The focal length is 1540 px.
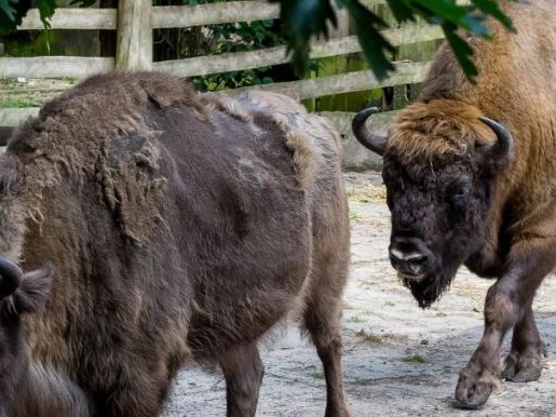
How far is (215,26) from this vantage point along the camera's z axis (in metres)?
13.1

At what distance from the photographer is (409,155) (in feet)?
20.9

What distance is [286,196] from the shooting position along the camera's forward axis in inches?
205

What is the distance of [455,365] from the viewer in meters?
7.04

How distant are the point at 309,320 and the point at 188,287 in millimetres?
966

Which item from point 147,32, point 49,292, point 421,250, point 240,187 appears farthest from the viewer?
point 147,32

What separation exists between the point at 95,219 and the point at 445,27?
263 cm

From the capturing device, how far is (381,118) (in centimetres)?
1238

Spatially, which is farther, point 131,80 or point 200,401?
point 200,401

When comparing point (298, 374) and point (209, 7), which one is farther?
point (209, 7)

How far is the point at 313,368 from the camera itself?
6895 millimetres

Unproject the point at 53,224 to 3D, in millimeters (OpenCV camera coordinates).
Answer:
(-639, 43, 4452)

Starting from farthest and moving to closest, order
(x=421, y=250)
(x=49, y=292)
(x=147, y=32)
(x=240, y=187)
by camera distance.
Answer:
(x=147, y=32)
(x=421, y=250)
(x=240, y=187)
(x=49, y=292)

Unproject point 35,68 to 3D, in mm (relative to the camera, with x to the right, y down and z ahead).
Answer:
(-1711, -988, 10956)

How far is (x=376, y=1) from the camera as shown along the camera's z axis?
12991 millimetres

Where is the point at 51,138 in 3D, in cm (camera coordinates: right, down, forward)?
(-67, -21, 461)

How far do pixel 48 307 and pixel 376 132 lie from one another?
777 cm

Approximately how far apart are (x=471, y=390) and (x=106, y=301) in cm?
224

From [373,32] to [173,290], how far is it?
9.17ft

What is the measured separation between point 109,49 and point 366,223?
2504 millimetres

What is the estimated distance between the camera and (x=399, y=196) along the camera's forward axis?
6406 mm

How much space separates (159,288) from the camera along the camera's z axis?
15.2ft
